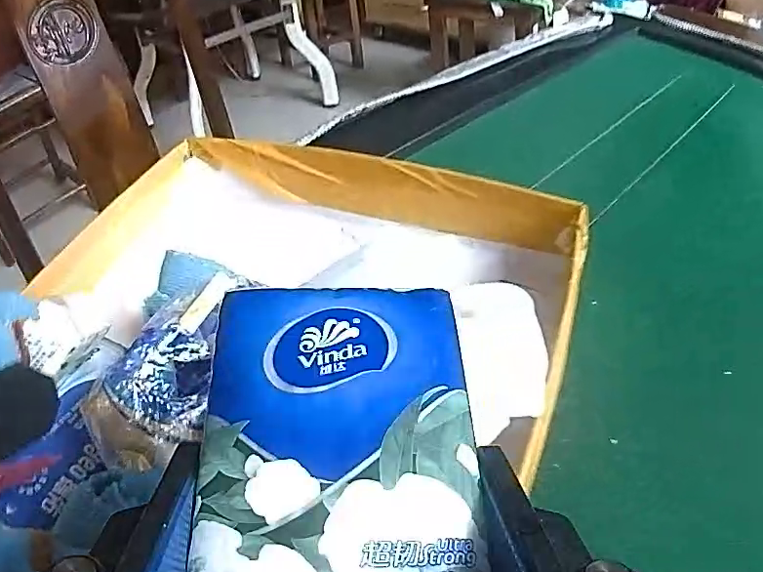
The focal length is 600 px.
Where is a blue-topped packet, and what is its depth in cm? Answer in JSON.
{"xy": [336, 526], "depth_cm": 9.6}
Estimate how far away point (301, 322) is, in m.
0.121
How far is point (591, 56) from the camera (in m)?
0.501
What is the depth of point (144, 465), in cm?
18.0
